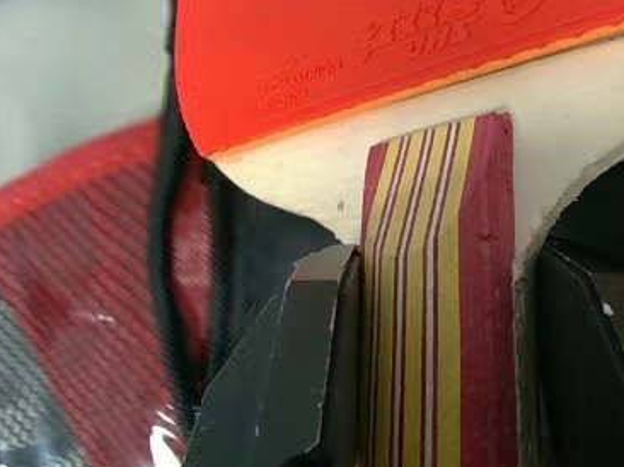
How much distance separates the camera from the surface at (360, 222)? 10.0 cm.
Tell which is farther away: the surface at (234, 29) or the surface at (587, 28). The surface at (234, 29).
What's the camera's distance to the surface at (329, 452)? 6.2 cm.
